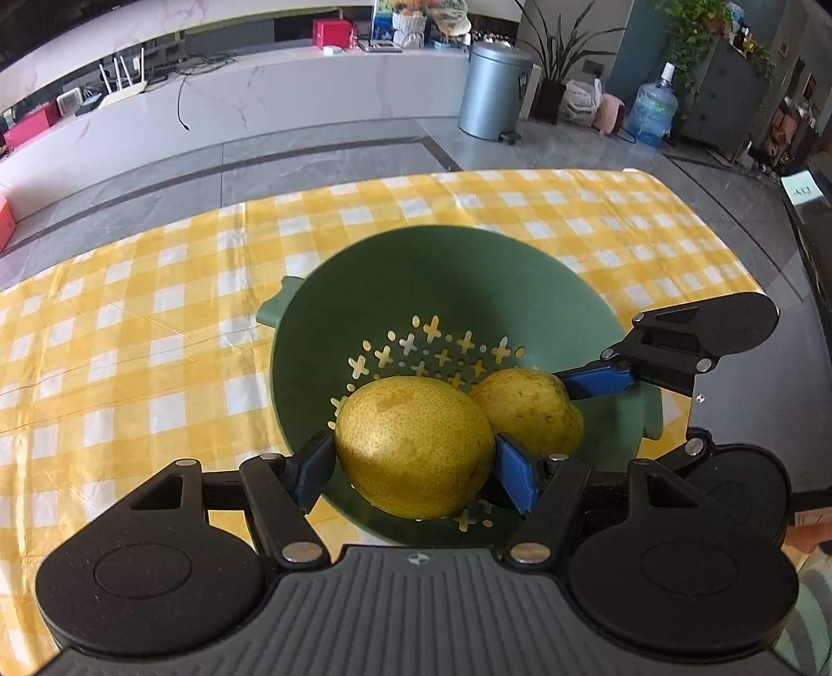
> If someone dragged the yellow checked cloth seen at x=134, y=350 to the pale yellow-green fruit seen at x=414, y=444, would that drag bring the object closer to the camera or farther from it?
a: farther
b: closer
b: closer
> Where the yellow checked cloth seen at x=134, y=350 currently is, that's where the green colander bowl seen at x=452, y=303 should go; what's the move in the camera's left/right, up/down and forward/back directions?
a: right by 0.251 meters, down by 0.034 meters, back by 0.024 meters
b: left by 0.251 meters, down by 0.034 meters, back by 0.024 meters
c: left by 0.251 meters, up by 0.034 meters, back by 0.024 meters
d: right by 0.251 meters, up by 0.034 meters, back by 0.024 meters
b: left by 0.251 meters, down by 0.034 meters, back by 0.024 meters
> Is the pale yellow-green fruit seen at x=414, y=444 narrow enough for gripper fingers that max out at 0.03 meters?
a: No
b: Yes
a: No
